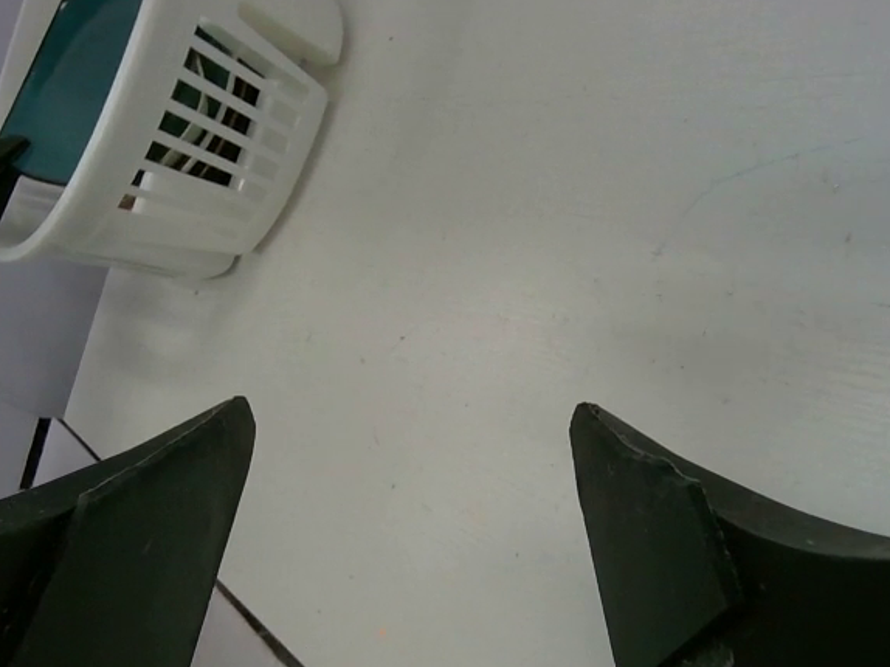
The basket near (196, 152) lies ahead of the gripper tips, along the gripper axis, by 29.5 cm.
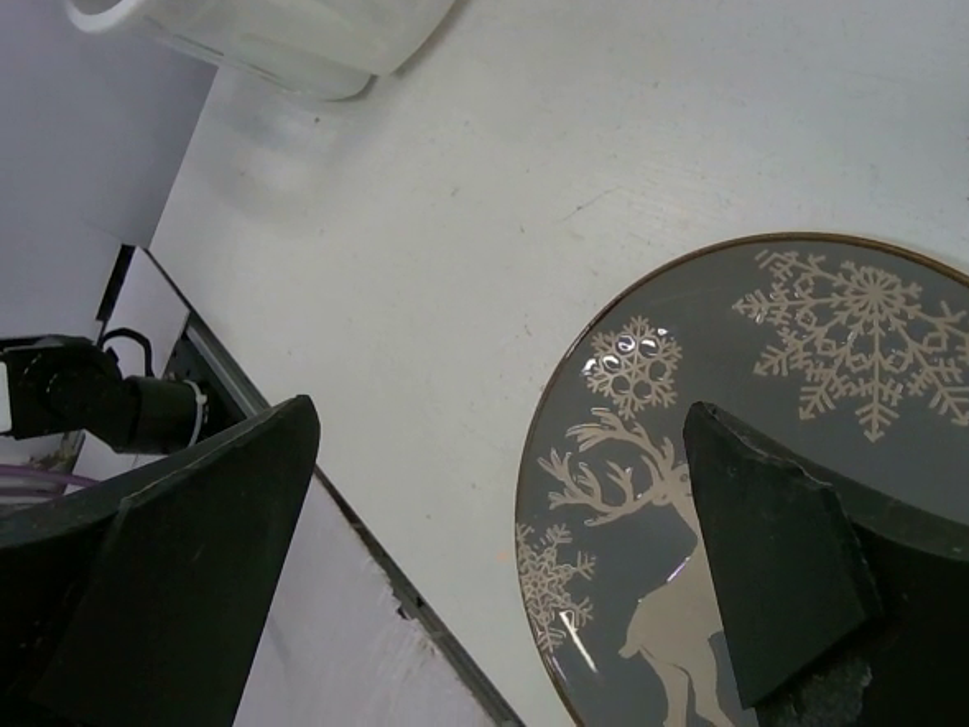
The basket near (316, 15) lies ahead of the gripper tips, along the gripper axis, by 31.0 cm.
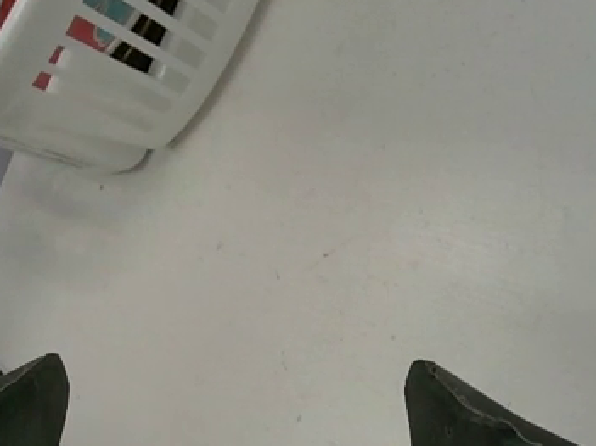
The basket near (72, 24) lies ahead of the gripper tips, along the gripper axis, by 32.2 cm.
